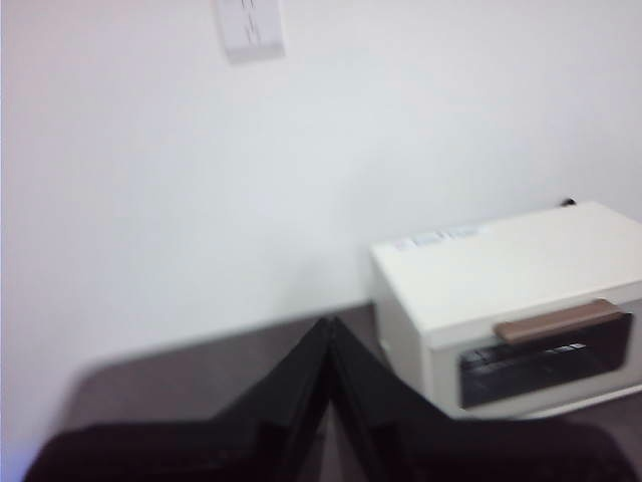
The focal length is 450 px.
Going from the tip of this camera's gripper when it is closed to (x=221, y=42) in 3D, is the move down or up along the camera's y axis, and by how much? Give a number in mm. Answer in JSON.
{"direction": "up", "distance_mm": 328}

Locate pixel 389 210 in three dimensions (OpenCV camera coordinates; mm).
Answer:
(115, -59, 857)

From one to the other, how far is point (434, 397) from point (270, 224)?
42.5 cm

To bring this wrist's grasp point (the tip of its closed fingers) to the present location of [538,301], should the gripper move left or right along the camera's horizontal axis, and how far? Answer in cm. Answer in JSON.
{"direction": "right", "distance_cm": 23.2}

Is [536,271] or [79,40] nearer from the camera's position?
[536,271]

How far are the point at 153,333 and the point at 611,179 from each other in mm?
950

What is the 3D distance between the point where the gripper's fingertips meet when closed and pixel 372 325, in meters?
0.751

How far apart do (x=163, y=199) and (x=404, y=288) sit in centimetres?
44.8

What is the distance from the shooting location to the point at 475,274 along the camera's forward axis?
574 millimetres

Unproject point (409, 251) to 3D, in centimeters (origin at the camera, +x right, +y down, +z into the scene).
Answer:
(11.6, 1.4, 65.0)

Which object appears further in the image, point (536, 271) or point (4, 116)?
point (4, 116)

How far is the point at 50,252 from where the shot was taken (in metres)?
0.781

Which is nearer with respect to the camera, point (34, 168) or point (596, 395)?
point (596, 395)

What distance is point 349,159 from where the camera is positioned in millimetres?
799

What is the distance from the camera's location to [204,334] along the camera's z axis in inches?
35.42

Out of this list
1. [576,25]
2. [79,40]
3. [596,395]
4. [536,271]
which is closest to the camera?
[536,271]

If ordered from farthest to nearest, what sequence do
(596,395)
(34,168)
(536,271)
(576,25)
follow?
(576,25) > (34,168) > (596,395) > (536,271)

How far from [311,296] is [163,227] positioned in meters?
0.309

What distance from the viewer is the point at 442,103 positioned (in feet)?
2.580

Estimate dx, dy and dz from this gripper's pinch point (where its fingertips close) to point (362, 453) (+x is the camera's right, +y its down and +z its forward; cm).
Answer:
(0.5, 0.7, -4.3)

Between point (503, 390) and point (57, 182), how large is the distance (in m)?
0.727

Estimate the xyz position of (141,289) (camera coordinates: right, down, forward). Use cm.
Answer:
(-34.2, 8.8, 83.8)

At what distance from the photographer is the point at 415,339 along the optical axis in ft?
1.729

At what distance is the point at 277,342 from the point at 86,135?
0.475 metres

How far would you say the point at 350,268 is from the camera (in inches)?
35.27

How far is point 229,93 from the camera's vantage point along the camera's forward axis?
0.719 m

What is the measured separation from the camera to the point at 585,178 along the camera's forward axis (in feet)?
2.963
